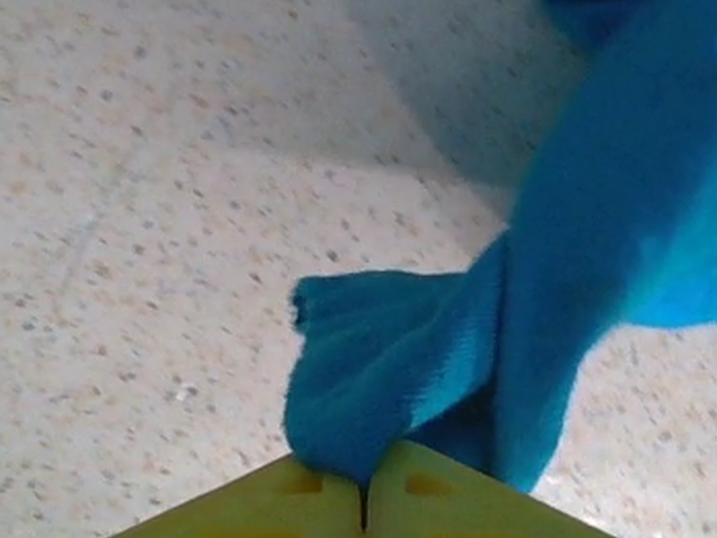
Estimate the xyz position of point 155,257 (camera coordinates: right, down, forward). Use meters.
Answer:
(-0.070, -0.004, 0.276)

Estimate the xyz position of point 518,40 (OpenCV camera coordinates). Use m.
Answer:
(0.058, -0.083, 0.283)

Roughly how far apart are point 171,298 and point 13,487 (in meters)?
0.083

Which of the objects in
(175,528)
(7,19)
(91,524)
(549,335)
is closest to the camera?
(175,528)

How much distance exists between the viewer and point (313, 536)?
0.236 feet

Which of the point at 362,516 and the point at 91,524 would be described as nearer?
the point at 362,516

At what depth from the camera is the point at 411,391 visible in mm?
95

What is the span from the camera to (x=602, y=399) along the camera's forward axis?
0.986 feet

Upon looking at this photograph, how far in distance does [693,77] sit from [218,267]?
163mm

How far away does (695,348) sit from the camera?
0.994ft

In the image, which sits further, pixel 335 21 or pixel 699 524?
pixel 699 524

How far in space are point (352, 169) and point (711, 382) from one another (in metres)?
0.158

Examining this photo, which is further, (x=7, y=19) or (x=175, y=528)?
(x=7, y=19)

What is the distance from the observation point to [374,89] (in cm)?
27.9

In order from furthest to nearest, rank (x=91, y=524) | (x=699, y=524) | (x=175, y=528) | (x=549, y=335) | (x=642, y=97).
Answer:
1. (x=699, y=524)
2. (x=91, y=524)
3. (x=642, y=97)
4. (x=549, y=335)
5. (x=175, y=528)

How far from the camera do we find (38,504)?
280 mm

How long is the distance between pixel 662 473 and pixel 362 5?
20.5 cm

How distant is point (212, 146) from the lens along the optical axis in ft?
0.899

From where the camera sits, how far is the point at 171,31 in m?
0.268

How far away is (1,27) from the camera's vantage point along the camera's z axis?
0.262m

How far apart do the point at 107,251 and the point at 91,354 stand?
0.036 metres

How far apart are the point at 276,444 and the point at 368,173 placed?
10.1 cm

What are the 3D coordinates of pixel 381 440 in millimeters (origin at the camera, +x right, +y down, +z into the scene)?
(2, 18, 88)
